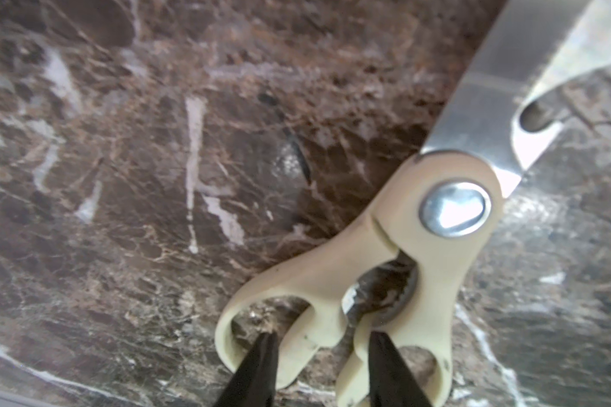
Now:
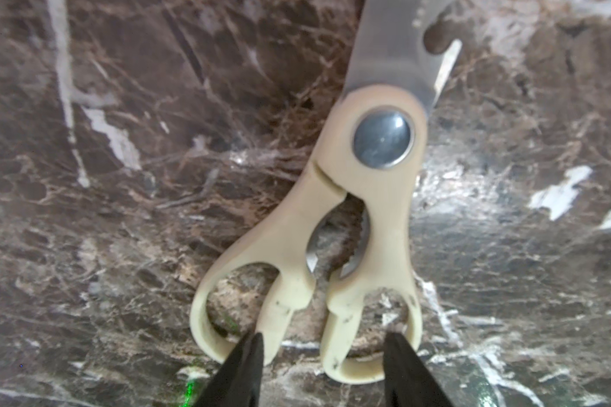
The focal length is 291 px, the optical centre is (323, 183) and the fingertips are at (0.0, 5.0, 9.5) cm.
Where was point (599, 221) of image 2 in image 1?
out of view
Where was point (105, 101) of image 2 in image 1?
[222, 192]
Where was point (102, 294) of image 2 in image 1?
[193, 333]
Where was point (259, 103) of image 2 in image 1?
[359, 203]
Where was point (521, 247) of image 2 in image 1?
out of view
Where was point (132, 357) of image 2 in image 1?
[209, 385]
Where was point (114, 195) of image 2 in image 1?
[216, 261]
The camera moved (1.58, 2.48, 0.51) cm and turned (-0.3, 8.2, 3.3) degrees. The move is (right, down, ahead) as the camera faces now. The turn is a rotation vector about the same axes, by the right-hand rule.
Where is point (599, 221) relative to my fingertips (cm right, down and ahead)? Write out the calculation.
Same point in image 1: out of view, so can't triangulate
Depth by eye ≈ 9.7 cm
Right of the camera = (x − centre x) × depth / focal length = (599 − 323) × 9.7 / 291 = 9.2 cm
Down from the camera = (y − centre y) × depth / focal length = (221 − 183) × 9.7 / 291 = 1.3 cm
From the fingertips = (right, down, depth) − fingertips = (9.2, 1.3, 9.7) − (0.0, 5.0, 9.5) = (9.2, -3.7, 0.2) cm
Between the fingers? no
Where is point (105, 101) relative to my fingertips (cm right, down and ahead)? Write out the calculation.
Same point in image 1: (222, 192)
Lens distortion: small
Corrected for the turn = (222, 192) rotated by (0.3, -8.2, -3.3) degrees = (173, 198)
Shift in y = 198 − 101 = 97 px
Pixels from centre = 198 − 183 = 15 px
Depth = (focal length × move down − pixels from centre × move ahead) / shift = (291 × 2.48 − 15 × 0.51) / 97 = (721.68 − 7.65) / 97 = 714.03 / 97 = 7.4 cm
Right of the camera ≈ -5.5 cm
Down from the camera ≈ -1.9 cm
From the fingertips = (right, down, depth) − fingertips = (-5.5, -1.9, 7.4) − (0.0, 5.0, 9.5) = (-5.5, -6.9, -2.1) cm
Between the fingers? no
